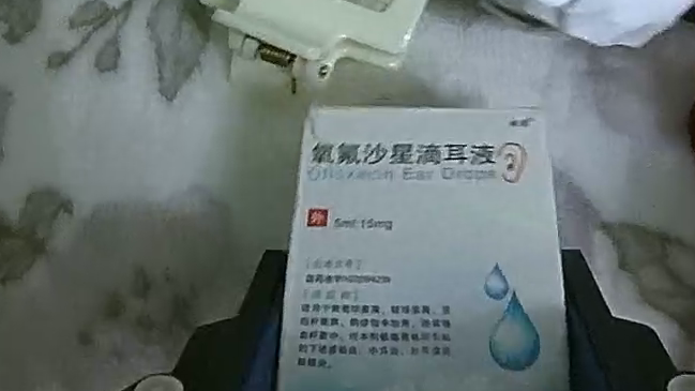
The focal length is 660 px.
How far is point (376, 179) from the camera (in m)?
0.116
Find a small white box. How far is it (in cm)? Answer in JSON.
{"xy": [422, 361], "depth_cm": 9.6}
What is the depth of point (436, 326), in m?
0.099
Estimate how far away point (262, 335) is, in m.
0.093
